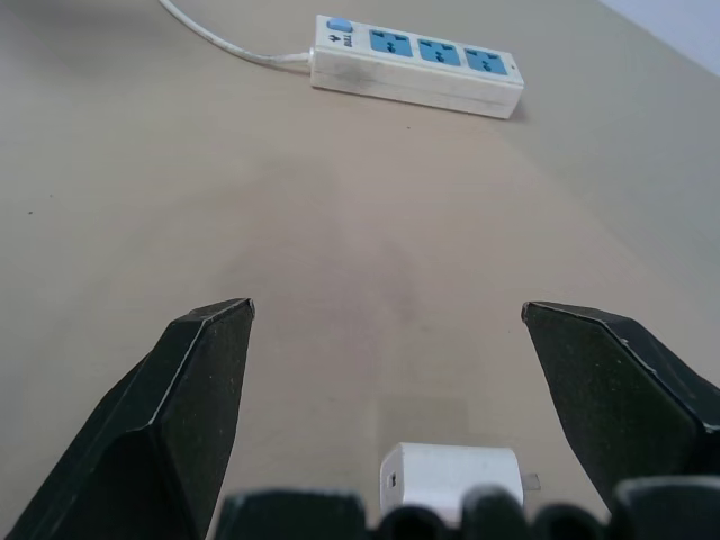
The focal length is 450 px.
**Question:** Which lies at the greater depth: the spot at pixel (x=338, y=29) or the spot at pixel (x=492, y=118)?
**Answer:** spot at pixel (x=492, y=118)

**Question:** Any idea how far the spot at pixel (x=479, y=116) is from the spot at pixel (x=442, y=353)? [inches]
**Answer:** 9.7

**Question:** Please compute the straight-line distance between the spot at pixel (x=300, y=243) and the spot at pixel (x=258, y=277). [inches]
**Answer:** 1.4

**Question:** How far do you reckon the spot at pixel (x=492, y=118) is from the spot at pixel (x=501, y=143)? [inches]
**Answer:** 1.2

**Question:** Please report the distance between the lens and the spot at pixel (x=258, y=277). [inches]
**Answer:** 9.6

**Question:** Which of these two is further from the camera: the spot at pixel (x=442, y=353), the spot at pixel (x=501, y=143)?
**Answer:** spot at pixel (x=501, y=143)

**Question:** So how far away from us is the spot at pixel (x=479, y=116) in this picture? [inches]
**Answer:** 15.5

